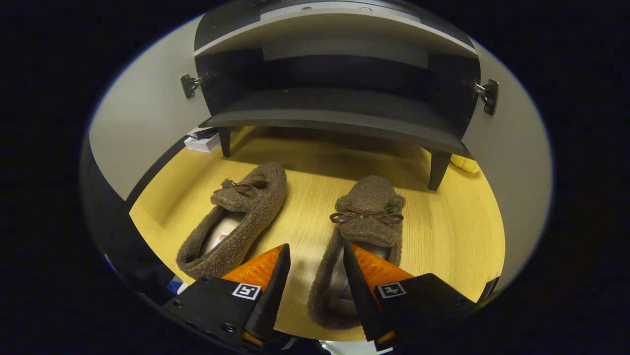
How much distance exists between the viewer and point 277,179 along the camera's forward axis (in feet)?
0.67

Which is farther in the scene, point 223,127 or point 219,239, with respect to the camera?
point 223,127

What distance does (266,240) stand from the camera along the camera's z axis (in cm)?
18.9

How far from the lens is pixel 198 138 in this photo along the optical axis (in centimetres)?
34.0

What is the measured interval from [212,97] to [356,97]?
0.28 m

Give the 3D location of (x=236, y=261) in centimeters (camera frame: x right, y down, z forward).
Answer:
(-8.4, 9.5, 13.2)

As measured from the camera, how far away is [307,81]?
1.177 feet

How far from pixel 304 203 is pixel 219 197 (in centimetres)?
12.2

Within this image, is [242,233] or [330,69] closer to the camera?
[242,233]

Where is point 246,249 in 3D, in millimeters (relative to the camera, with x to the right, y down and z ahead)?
(-77, 84, 147)

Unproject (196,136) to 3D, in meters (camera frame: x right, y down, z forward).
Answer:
(-0.336, -0.142, 0.334)

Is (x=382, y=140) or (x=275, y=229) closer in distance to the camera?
(x=275, y=229)

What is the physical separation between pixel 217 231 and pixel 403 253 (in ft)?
0.81

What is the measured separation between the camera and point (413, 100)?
260 millimetres

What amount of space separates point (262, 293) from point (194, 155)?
456 mm

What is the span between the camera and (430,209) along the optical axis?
0.691 feet

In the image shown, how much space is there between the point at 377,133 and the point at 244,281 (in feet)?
0.67

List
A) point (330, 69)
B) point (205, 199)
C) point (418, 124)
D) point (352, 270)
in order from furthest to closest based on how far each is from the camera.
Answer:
point (330, 69)
point (205, 199)
point (418, 124)
point (352, 270)

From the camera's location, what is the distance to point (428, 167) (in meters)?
0.28

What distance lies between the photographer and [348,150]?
31.8cm

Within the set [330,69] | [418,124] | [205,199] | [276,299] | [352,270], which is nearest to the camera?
[276,299]

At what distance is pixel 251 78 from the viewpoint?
306mm

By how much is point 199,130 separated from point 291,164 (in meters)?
0.30
